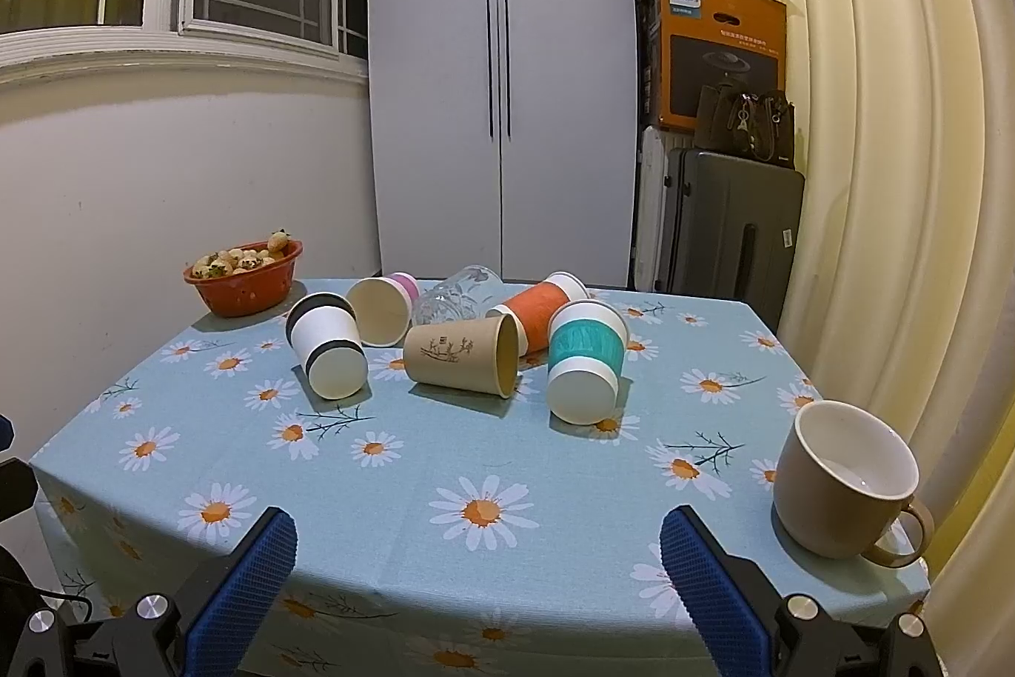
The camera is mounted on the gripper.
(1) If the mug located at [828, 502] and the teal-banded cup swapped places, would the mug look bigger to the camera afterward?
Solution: no
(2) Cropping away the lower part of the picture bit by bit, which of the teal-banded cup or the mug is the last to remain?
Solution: the teal-banded cup
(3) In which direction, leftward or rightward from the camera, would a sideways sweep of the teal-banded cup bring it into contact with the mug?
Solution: rightward
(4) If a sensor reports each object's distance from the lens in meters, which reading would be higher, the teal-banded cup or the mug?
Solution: the teal-banded cup
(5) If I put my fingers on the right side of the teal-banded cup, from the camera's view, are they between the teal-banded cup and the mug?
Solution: yes
